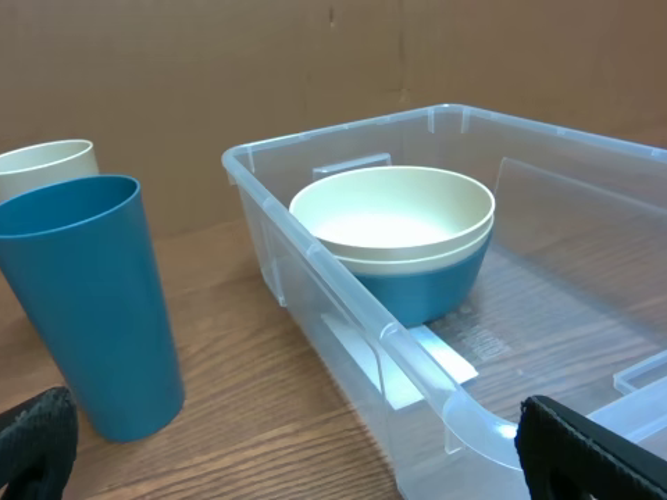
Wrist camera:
To reach the dark blue tall cup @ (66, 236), the blue bowl @ (420, 296) would have to move horizontally in the image, toward the left.
Considering only the image's vertical axis, the way the container @ (594, 324) lies from the dark blue tall cup is down.
the blue bowl @ (420, 296) is the destination; in depth from the camera, the dark blue tall cup goes farther
Taking the container @ (594, 324) as reference, the blue bowl @ (420, 296) appears on the left side in the photo.
